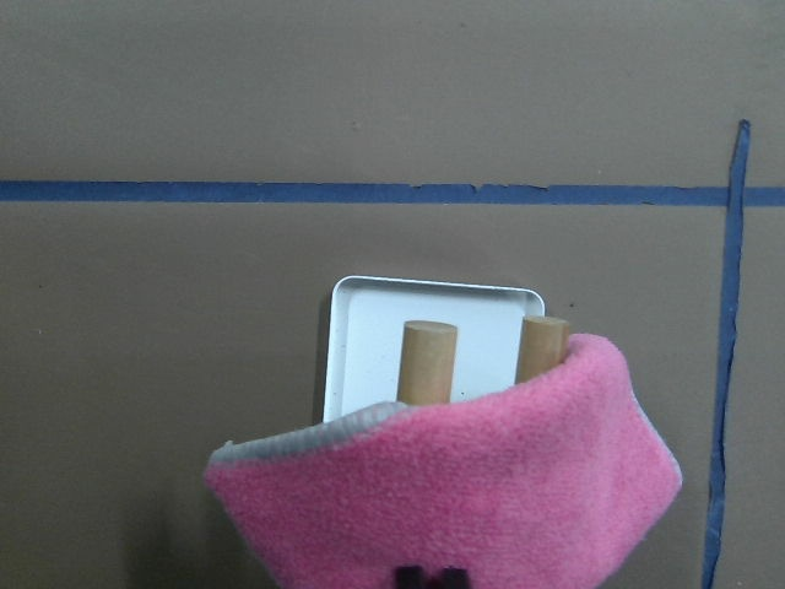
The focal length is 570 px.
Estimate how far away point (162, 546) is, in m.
0.299
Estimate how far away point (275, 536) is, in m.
0.172
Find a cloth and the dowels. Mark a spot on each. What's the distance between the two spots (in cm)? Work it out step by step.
Cloth: pixel (454, 491), depth ≈ 15.4 cm
Dowels: pixel (427, 363), depth ≈ 15.2 cm
Gap across the image ≈ 3.5 cm
Depth gap = 15.4 − 15.2 = 0.2 cm
Distance = √(gap across the image² + depth gap²) = √(3.5² + 0.2²) = 3.5 cm
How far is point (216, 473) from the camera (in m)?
0.178
